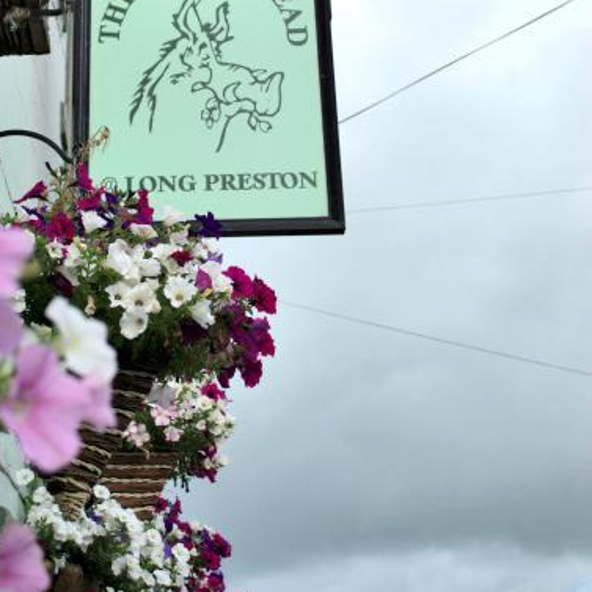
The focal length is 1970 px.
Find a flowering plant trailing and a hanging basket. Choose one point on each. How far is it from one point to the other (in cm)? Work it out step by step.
Flowering plant trailing: pixel (146, 280), depth ≈ 470.1 cm
Hanging basket: pixel (101, 445), depth ≈ 467.8 cm
Difference across the image ≈ 40.4 cm
Depth difference = 470.1 − 467.8 = 2.3 cm
Total distance = √(difference across the image² + depth difference²) = √(40.4² + 2.3²) = 40.5 cm
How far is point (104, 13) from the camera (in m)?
6.544
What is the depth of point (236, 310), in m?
4.839
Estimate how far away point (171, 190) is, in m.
6.208
